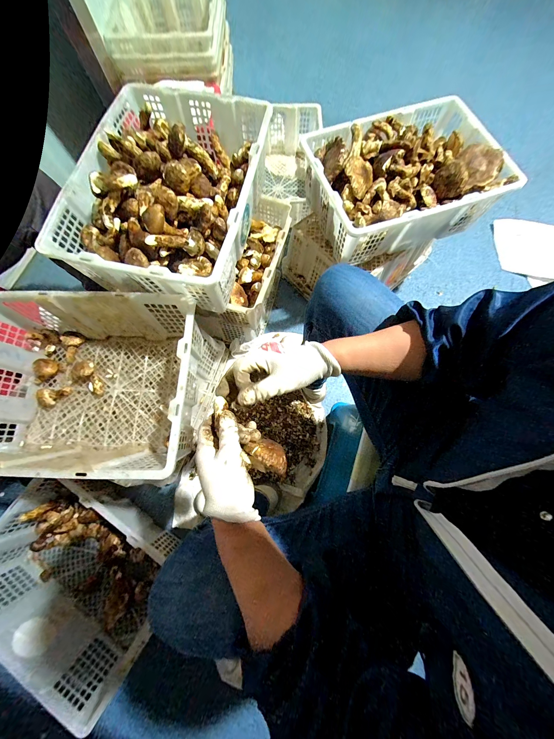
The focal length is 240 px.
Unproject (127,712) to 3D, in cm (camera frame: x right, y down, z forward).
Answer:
(-39.7, 91.3, 64.9)

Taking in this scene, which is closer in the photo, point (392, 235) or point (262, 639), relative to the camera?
point (262, 639)

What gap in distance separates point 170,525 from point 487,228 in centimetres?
168.7

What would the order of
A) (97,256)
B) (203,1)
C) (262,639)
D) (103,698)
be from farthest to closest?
(203,1)
(103,698)
(97,256)
(262,639)

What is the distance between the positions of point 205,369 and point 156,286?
0.294 meters

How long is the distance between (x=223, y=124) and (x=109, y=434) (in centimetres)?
81.0

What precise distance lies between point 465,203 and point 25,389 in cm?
115.6

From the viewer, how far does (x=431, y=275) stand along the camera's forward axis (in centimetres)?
97.2

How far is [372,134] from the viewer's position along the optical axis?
676 mm

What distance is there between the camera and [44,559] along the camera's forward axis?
0.724 metres

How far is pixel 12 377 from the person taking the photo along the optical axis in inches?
22.71

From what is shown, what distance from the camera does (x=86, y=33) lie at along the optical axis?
735 millimetres

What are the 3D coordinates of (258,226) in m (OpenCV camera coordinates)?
(-0.053, -0.417, 0.711)

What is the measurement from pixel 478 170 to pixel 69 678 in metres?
1.583

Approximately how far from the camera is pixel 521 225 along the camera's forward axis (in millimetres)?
1075

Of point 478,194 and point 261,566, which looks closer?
point 261,566

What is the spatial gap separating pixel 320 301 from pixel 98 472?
1.576 feet

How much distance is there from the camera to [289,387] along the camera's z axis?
331 mm

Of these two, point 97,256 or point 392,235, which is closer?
point 97,256

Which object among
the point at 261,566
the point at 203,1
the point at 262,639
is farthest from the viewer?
the point at 203,1

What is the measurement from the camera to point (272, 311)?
947mm

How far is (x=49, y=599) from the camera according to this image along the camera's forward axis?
67.7 cm

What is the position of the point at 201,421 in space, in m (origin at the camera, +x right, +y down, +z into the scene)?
(-0.255, 0.175, 0.817)
